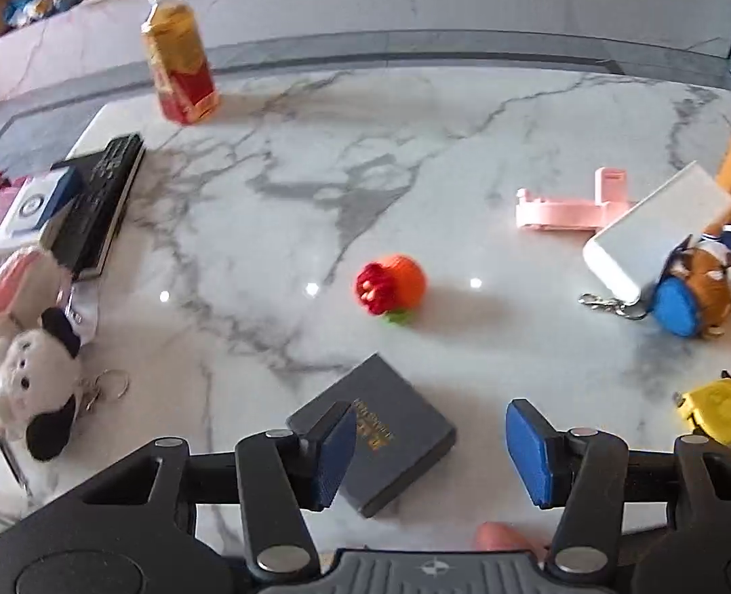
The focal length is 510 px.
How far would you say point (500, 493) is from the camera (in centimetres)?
28.8

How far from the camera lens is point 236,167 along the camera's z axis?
512 millimetres

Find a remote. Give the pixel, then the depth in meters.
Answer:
(101, 198), 0.462 meters

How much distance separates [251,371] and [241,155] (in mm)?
268

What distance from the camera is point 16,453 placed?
32.3 cm

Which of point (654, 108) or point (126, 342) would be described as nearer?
point (126, 342)

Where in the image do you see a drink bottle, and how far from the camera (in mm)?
[179,62], 520 mm

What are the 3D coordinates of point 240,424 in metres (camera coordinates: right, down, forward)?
(-0.086, 0.085, 0.332)

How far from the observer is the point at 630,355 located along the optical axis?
0.337 metres

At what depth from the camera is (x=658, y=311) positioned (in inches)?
13.25

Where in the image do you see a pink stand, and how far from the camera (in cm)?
(562, 215), 39.2 cm

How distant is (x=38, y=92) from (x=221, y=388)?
2.626 m

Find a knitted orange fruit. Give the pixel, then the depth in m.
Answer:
(392, 286), 0.345 m

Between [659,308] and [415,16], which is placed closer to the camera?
[659,308]

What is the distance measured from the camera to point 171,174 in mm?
518

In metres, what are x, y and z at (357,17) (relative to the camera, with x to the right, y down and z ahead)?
(-0.058, -1.017, 1.669)

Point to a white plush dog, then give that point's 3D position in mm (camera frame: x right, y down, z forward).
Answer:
[33,381], at (-231, 57, 294)

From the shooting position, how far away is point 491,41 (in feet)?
5.335

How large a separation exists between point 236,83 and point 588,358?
1.836 feet

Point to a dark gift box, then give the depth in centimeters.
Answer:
[392, 442], 28.5 centimeters

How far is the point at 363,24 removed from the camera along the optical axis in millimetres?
1692

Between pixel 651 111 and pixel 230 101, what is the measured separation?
0.534 meters
